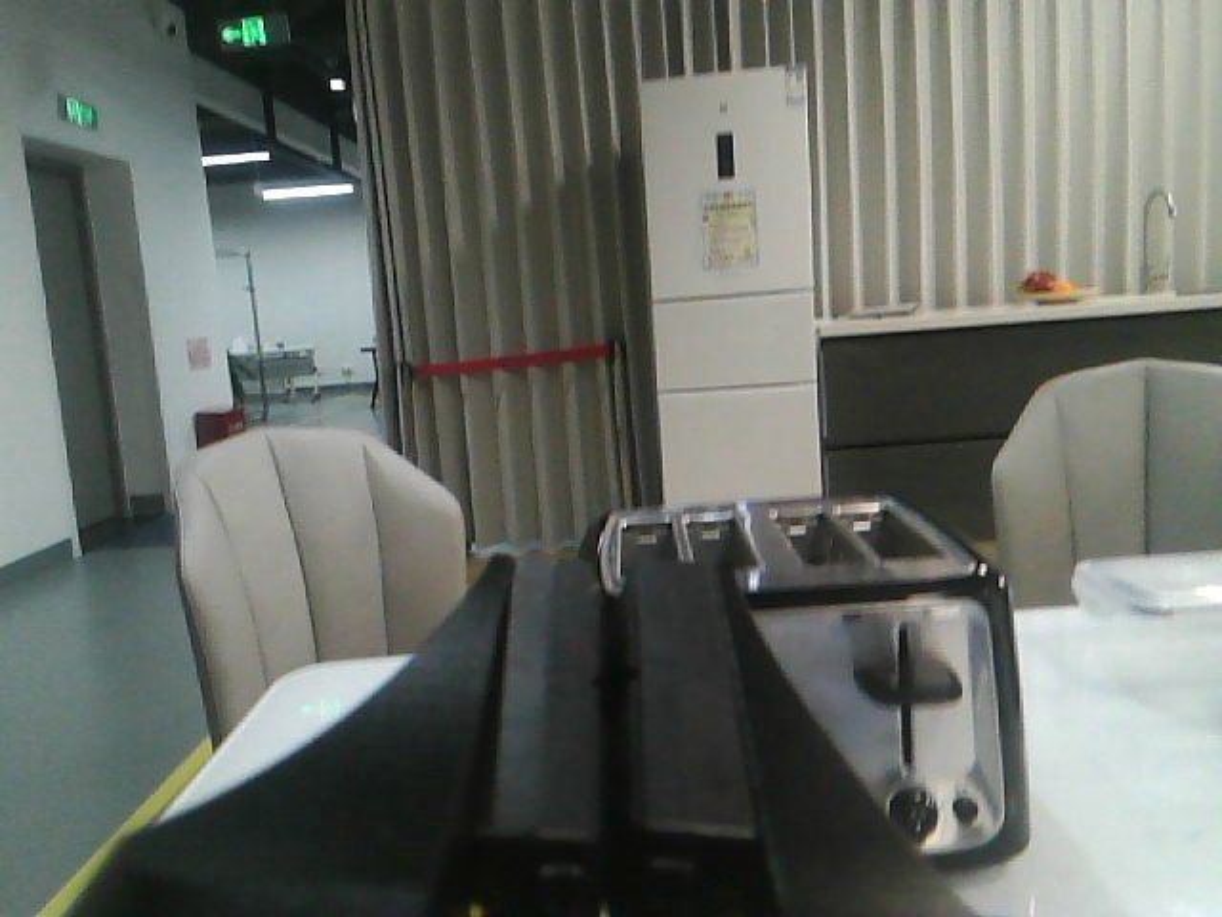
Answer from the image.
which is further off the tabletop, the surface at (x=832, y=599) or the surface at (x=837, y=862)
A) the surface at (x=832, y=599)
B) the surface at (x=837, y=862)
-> B
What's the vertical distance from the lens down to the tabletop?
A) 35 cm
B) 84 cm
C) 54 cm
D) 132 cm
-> A
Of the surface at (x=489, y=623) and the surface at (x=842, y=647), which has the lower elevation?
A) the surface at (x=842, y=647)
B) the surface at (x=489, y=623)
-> A
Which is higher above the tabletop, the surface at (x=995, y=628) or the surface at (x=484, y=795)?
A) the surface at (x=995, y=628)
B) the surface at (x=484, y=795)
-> B
